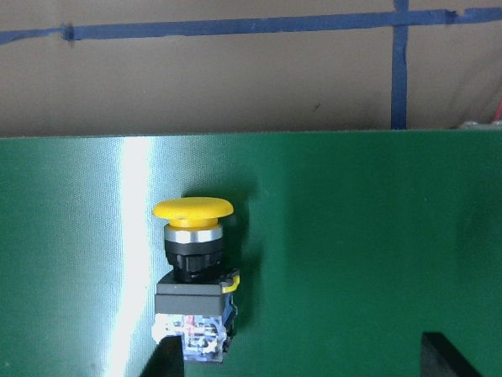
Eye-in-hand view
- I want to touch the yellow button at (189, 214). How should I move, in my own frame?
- left by 5.0 cm, then up by 4.9 cm, then forward by 3.1 cm
